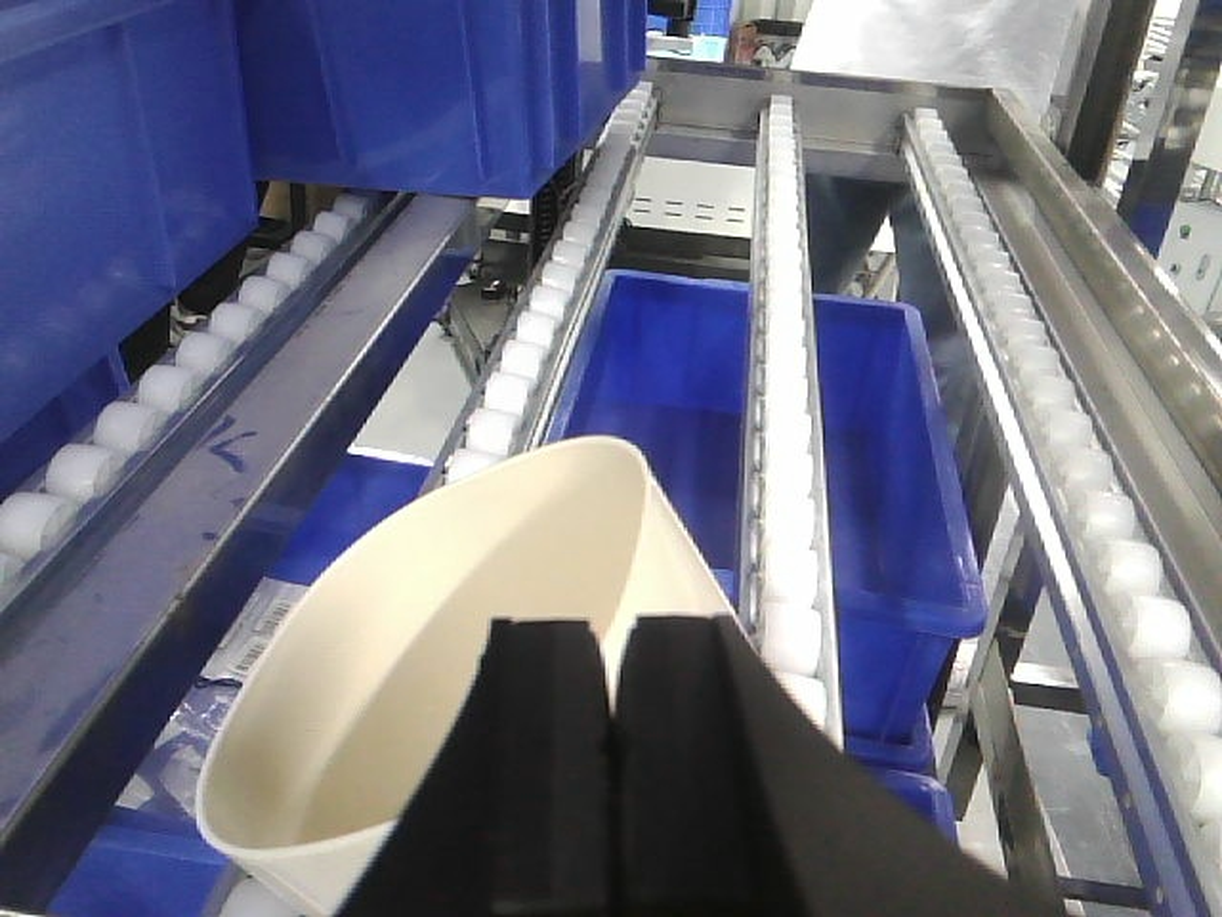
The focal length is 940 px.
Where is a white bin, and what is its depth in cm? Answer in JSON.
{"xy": [459, 631], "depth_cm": 32.3}
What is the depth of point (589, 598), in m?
0.332
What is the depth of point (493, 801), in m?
0.080
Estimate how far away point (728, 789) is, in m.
0.084
